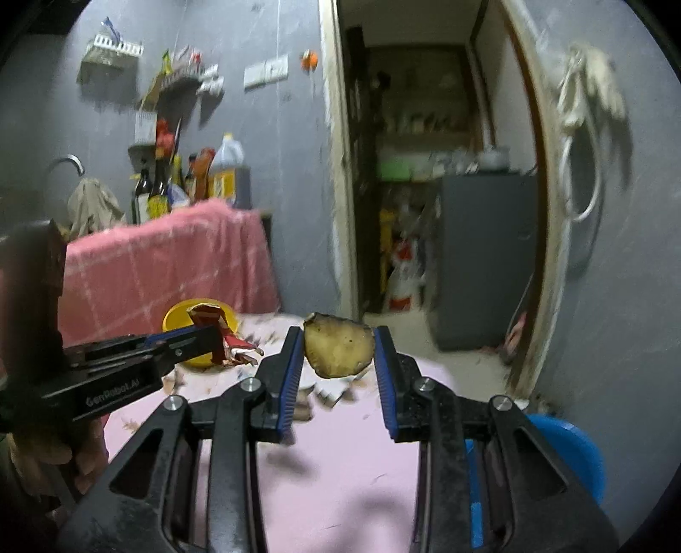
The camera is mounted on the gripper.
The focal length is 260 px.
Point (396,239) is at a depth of 167.7 centimetres.
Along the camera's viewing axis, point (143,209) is 69.1 centimetres out.
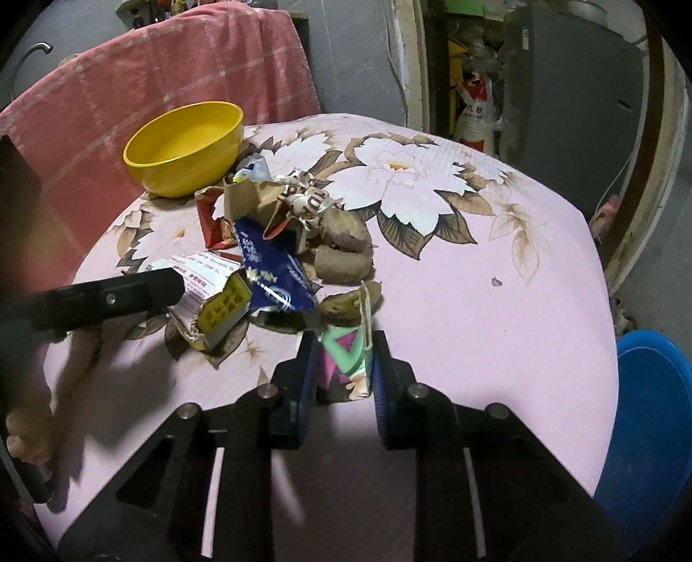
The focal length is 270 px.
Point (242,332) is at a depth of 13.4 centimetres.
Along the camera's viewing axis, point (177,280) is 11.1 centimetres out.
